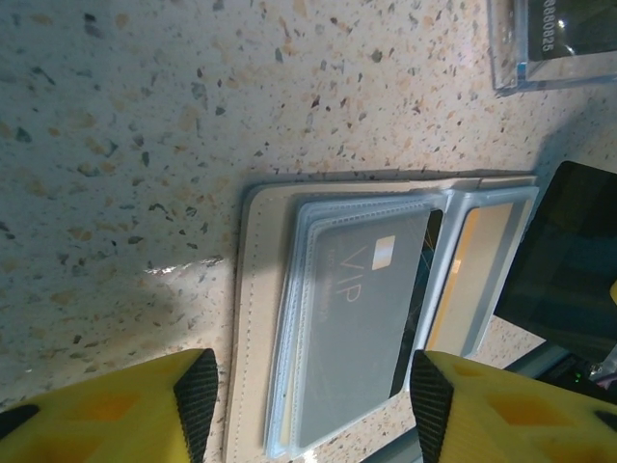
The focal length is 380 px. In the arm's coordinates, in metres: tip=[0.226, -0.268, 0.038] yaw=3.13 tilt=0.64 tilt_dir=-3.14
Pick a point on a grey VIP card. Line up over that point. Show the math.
Grey VIP card: at (364, 262)
Spot straight below the gripper: (260, 312)
Gap right in the image ~ 0.032 m
Gap up in the image ~ 0.010 m
Image right, in the arm's axes = (cos(yaw), sin(yaw)) = (cos(3.13), sin(3.13)) = (-1.000, 0.012)
Image up, in the arm's axes = (-sin(yaw), cos(yaw)) = (-0.012, -1.000)
Move = gap right * image right + gap up * image up = 0.032 * (-1.000, 0.012) + 0.010 * (-0.012, -1.000) = (-0.032, -0.010) m
Target = tip + move = (0.226, -0.268) + (-0.032, -0.010) = (0.194, -0.278) m
Distance to move = sqrt((-0.032)**2 + (-0.010)**2) = 0.034 m
Already lined up (within 0.02 m)? 0.034 >= 0.02, so no
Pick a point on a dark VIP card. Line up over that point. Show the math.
Dark VIP card: at (566, 28)
Spot straight below the gripper: (260, 312)
Gap right in the image ~ 0.104 m
Gap up in the image ~ 0.076 m
Image right, in the arm's axes = (cos(yaw), sin(yaw)) = (cos(3.13), sin(3.13)) = (-1.000, 0.012)
Image up, in the arm's axes = (-sin(yaw), cos(yaw)) = (-0.012, -1.000)
Move = gap right * image right + gap up * image up = 0.104 * (-1.000, 0.012) + 0.076 * (-0.012, -1.000) = (-0.105, -0.075) m
Target = tip + move = (0.226, -0.268) + (-0.105, -0.075) = (0.121, -0.343) m
Distance to move = sqrt((-0.105)**2 + (-0.075)**2) = 0.129 m
Already lined up (within 0.02 m)? 0.129 >= 0.02, so no
